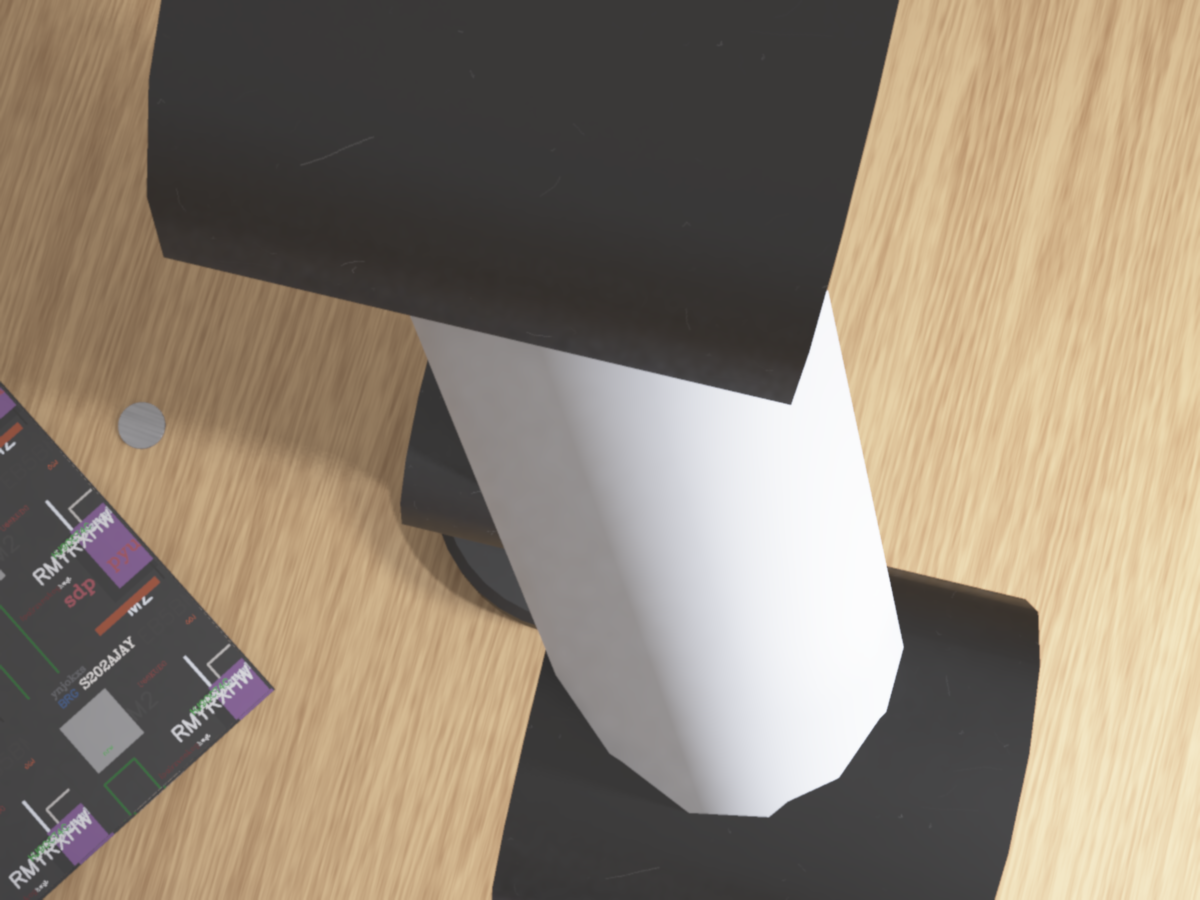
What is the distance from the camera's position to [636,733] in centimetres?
42.7

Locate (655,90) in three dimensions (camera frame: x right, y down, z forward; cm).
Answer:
(0.7, -4.7, 30.1)

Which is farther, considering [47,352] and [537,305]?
[47,352]

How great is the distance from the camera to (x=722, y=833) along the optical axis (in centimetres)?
44.2

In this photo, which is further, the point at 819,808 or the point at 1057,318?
the point at 1057,318

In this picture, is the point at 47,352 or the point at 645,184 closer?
the point at 645,184

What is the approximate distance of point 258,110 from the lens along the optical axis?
1.009ft

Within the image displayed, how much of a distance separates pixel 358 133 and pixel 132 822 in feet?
2.077

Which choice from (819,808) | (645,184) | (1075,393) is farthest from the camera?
(1075,393)

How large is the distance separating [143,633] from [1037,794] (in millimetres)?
349

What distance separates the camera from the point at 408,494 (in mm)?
711

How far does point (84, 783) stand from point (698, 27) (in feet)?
2.123

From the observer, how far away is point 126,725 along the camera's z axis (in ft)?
2.913

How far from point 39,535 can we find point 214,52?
62.1 cm

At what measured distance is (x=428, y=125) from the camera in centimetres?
30.6

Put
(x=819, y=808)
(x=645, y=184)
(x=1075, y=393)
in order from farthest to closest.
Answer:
(x=1075, y=393), (x=819, y=808), (x=645, y=184)

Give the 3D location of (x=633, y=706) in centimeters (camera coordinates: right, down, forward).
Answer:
(0.6, 4.6, 41.9)

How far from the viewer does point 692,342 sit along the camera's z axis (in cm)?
32.4

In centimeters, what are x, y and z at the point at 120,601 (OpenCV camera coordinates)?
(-18.4, 5.8, 89.4)

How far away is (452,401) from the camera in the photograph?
1.242ft

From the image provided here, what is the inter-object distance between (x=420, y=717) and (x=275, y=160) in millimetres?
605

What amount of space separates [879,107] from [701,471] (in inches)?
23.24

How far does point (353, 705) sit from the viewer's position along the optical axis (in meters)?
0.900
